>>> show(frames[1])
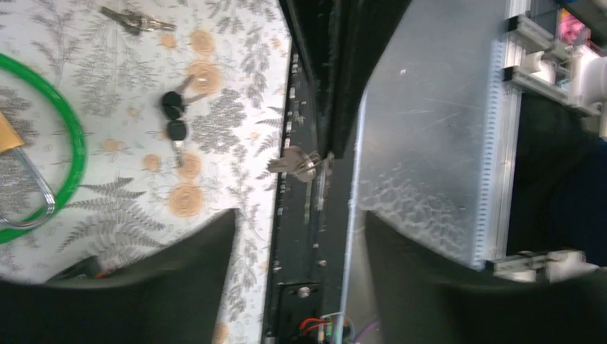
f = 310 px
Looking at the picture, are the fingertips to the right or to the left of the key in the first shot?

right

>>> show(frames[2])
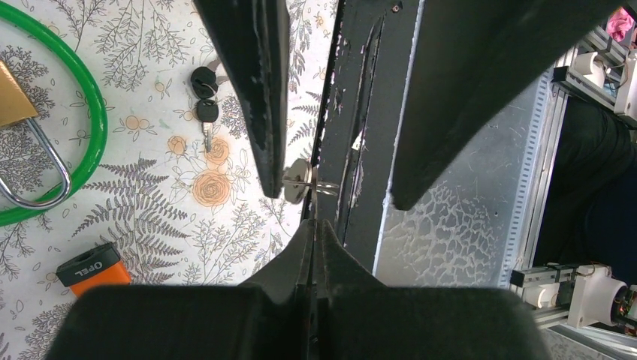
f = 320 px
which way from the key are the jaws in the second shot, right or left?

right

